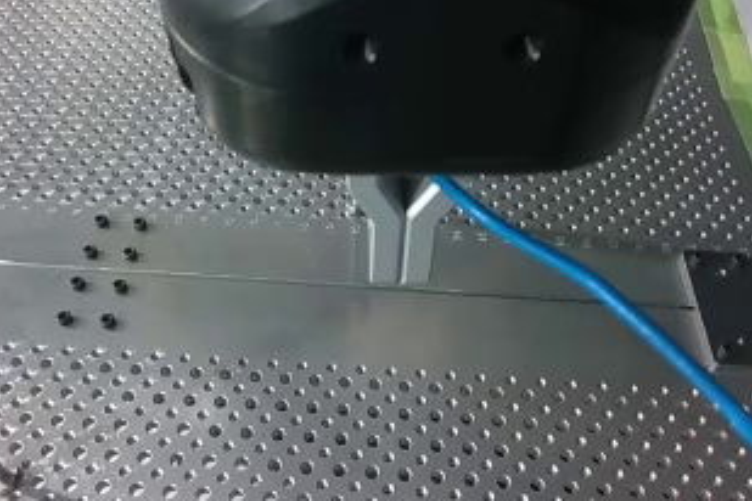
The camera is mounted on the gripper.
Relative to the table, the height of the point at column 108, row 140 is 0.000 metres.
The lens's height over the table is 0.440 metres.
